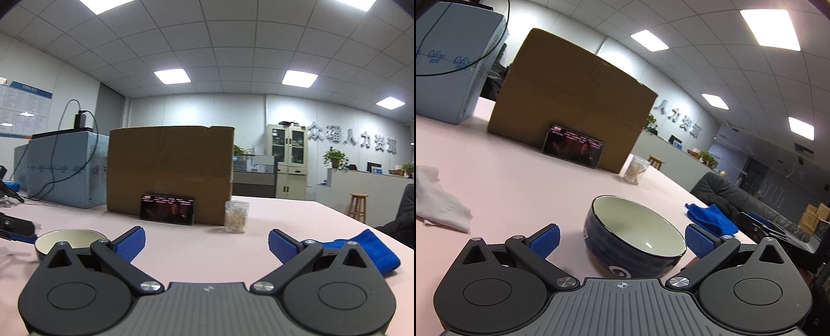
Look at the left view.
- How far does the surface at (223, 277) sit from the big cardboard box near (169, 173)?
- 0.36 m
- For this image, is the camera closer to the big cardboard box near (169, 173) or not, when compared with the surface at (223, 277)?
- no
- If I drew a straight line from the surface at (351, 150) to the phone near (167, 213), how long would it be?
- 4.77 m
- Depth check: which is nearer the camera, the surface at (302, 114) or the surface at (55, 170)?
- the surface at (55, 170)
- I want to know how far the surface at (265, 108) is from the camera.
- 4.04 m
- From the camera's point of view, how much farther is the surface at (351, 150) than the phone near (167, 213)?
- 3.07 m
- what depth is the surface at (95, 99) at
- 3.34 m
